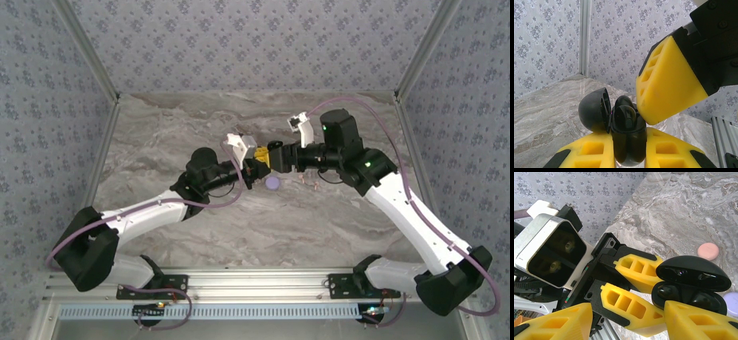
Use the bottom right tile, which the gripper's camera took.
(1) Does the black earbuds near (668, 293) or pixel (602, 186) sit farther from the camera?
1: the black earbuds near (668, 293)
2: pixel (602, 186)
Solution: 2
(2) Depth to pixel (601, 219), please.
1: 287.0 centimetres
2: 75.6 centimetres
3: 184.0 centimetres
4: 117.9 centimetres
Solution: 2
(3) How far does the camera sit from the table near (682, 214)?
1: 47.6 centimetres
2: 99.9 centimetres
3: 69.0 centimetres
4: 144.8 centimetres
Solution: 1
(4) I'd like the distance from the camera to pixel (634, 191).
1: 54.9 centimetres
2: 79.4 centimetres
Solution: 2
(5) closer to camera: pixel (639, 201) or pixel (655, 281)?
1: pixel (639, 201)
2: pixel (655, 281)
Solution: 2
(6) What is the depth value of pixel (678, 307)?
1: 12.5 centimetres
2: 8.0 centimetres
Solution: 2
(7) So how far away from us is pixel (546, 218) in this picture?
1: 8.9 centimetres
2: 4.5 centimetres
Solution: 1
